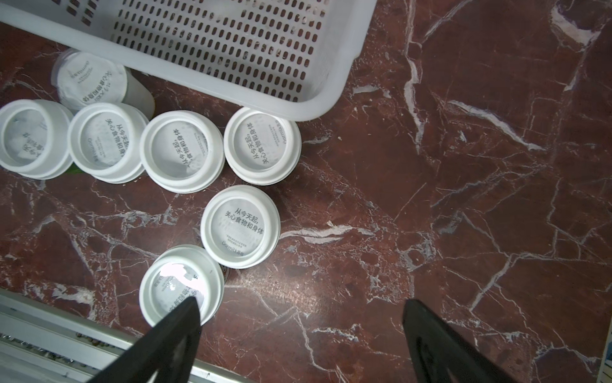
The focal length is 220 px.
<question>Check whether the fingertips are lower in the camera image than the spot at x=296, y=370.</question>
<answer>No.</answer>
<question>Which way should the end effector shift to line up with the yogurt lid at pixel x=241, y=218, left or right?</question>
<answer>The yogurt lid at pixel x=241, y=218? left.</answer>
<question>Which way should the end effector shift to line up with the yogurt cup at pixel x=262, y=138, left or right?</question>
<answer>The yogurt cup at pixel x=262, y=138? left.</answer>
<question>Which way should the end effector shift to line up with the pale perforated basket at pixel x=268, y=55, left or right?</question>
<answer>The pale perforated basket at pixel x=268, y=55? left.</answer>
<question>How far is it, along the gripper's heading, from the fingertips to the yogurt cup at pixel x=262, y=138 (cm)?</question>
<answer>About 14.0 cm along the axis.</answer>
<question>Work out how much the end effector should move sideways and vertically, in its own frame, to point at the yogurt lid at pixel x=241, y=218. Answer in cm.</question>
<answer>In the gripper's frame, pointing the fingers straight at the yogurt lid at pixel x=241, y=218 calls for a shift of 5.7 cm to the left and 2.6 cm down.</answer>
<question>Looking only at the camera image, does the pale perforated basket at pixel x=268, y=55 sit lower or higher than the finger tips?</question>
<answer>The pale perforated basket at pixel x=268, y=55 is higher in the camera image.</answer>
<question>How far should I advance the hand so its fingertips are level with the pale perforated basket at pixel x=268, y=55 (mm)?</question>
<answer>Around 249 mm to go.</answer>
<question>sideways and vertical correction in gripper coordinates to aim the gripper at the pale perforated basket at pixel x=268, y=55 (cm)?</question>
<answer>It's 4.3 cm to the left and 10.7 cm up in the gripper's frame.</answer>
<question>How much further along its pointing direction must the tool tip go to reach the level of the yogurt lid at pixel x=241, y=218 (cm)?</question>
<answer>10.5 cm more.</answer>
